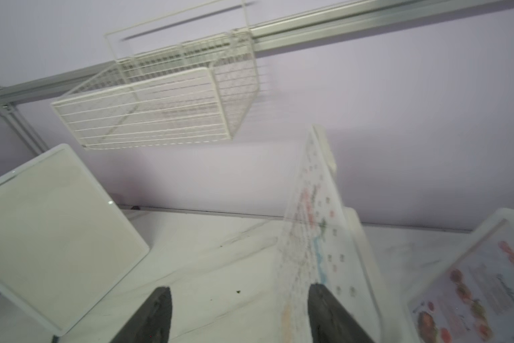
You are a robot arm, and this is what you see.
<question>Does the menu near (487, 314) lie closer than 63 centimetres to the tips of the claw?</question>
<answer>yes</answer>
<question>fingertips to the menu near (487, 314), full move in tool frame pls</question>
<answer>right 26.5 centimetres, down 14.7 centimetres, forward 9.0 centimetres</answer>
